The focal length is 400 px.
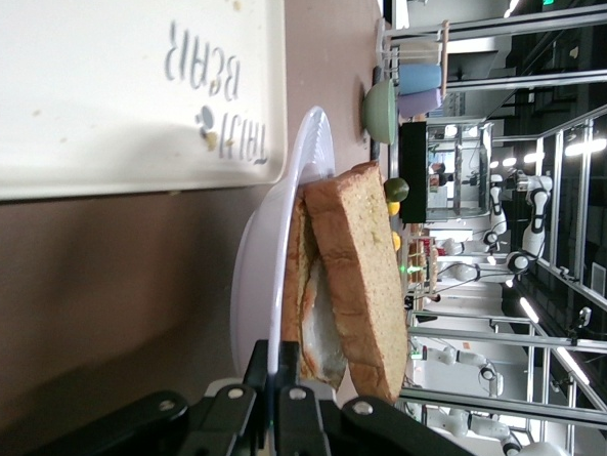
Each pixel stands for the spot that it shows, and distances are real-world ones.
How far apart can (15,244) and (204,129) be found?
12.7 centimetres

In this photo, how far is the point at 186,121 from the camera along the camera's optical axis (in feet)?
0.698

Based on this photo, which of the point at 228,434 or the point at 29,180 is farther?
the point at 29,180

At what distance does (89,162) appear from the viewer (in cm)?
15.1

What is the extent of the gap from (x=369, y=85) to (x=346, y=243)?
80.5 centimetres

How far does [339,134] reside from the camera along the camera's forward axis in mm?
605

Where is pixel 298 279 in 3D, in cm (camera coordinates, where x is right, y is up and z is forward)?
(-0.3, -2.6, 20.1)

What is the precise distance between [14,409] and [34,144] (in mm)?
85

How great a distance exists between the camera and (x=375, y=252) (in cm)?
22.3

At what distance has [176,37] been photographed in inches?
7.97

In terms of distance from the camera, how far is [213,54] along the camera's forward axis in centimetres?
23.7

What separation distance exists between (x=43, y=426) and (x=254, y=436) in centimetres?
7.7

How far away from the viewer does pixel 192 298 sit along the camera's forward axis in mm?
222

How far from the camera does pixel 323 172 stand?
250 mm

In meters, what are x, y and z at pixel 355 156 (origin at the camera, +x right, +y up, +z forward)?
(0.097, 0.133, 0.739)

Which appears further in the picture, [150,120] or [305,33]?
[305,33]

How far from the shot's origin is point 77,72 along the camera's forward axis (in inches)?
5.70

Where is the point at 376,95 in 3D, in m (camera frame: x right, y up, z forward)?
(0.147, 0.267, 0.801)

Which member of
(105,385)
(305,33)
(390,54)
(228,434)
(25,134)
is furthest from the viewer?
(390,54)

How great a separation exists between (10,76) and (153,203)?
0.079 meters

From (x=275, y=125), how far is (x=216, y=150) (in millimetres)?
99

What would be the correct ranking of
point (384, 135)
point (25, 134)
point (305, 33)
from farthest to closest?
point (384, 135) > point (305, 33) > point (25, 134)

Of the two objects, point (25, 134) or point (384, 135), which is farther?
point (384, 135)
